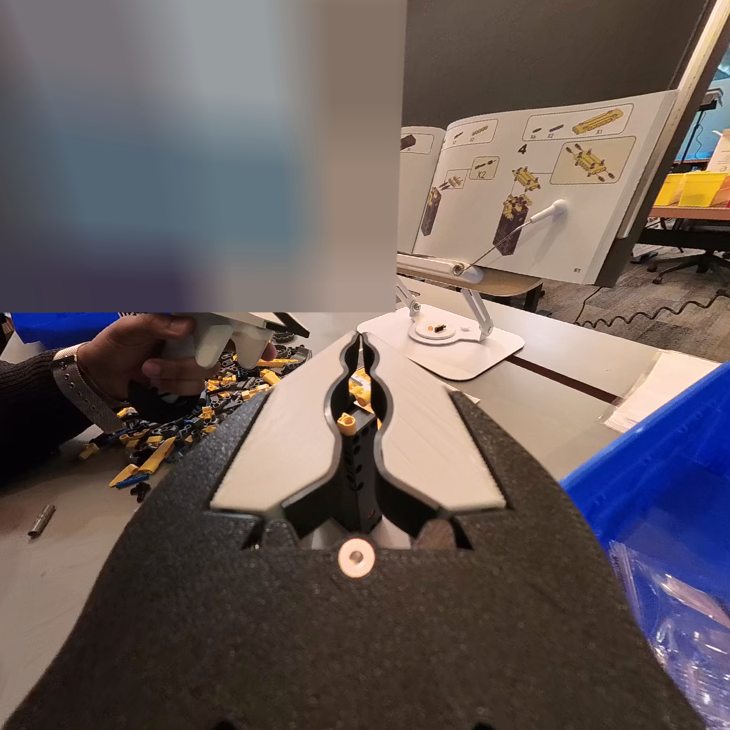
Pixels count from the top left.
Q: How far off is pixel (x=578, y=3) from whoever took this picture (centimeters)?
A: Pixel (x=578, y=3) sits 23.2 centimeters from the camera.
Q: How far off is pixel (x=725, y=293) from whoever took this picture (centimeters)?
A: Pixel (x=725, y=293) sits 233.6 centimeters from the camera.
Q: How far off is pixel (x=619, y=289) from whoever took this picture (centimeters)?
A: Pixel (x=619, y=289) sits 255.0 centimeters from the camera.
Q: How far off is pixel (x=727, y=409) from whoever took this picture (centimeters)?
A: Pixel (x=727, y=409) sits 23.6 centimeters from the camera.
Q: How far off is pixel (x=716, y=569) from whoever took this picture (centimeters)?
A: Pixel (x=716, y=569) sits 19.1 centimeters from the camera.
